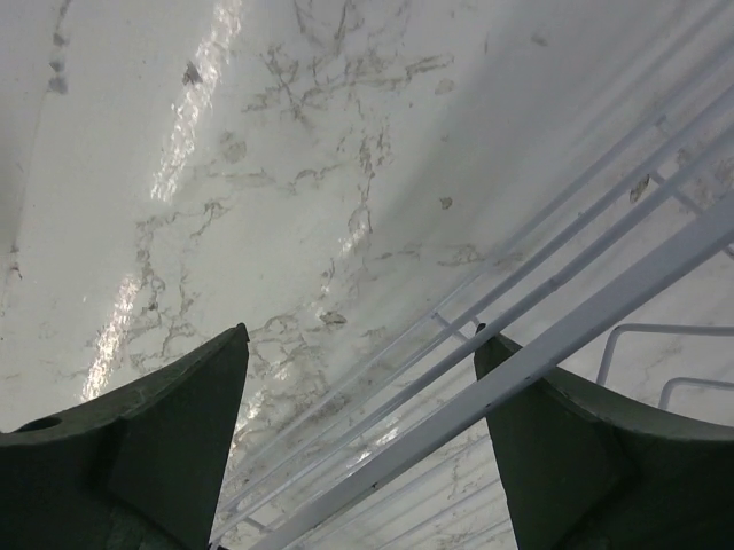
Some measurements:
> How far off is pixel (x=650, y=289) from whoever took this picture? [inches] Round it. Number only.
4
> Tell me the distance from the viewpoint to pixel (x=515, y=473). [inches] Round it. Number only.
4
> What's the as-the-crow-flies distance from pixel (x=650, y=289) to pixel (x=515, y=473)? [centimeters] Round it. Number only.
5
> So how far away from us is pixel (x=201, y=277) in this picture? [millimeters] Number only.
227
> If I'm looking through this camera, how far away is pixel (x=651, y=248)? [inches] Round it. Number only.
8
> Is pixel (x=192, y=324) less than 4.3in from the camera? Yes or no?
No.
